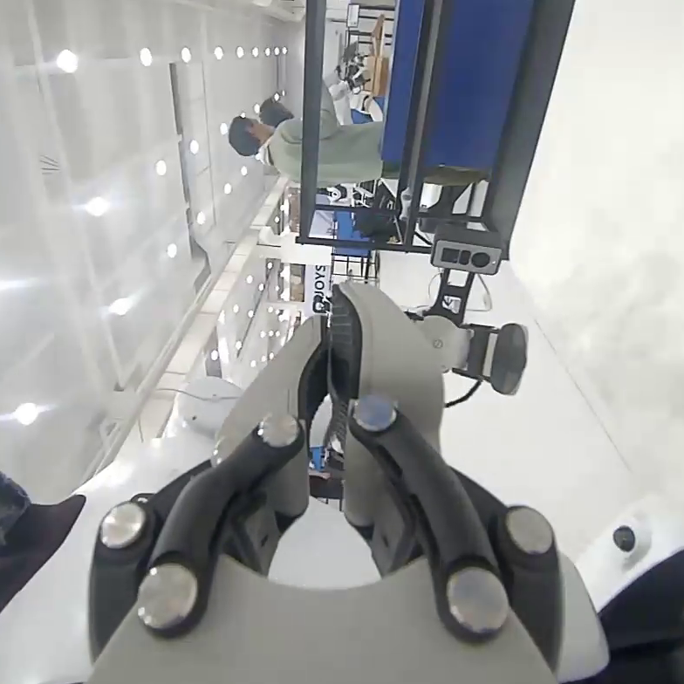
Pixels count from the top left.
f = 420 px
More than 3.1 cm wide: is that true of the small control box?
Yes
